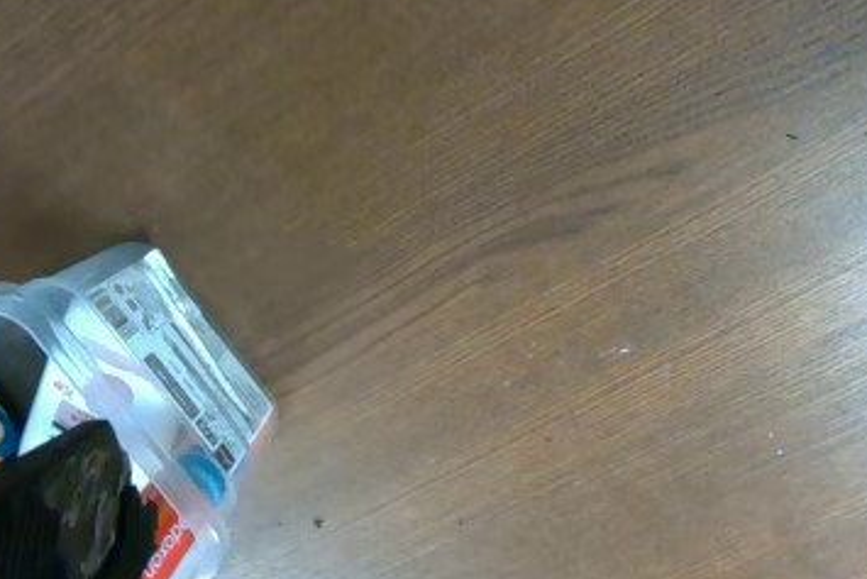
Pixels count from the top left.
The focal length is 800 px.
How much farther forward along the tool axis is the container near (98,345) than the fingertips?
1) 16.1 cm 2) 31.9 cm
-> 1) 16.1 cm
The container is to the right of the end effector, true?
1) No 2) Yes
-> 1) No
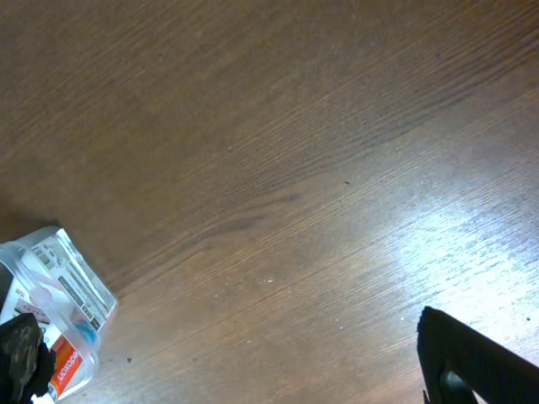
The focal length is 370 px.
How much farther forward along the tool axis is the container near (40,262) than the fingertips?
1) 4.5 cm 2) 11.3 cm 3) 7.2 cm 4) 17.7 cm
-> 4) 17.7 cm
The container is to the right of the end effector, true?
1) Yes 2) No
-> 2) No
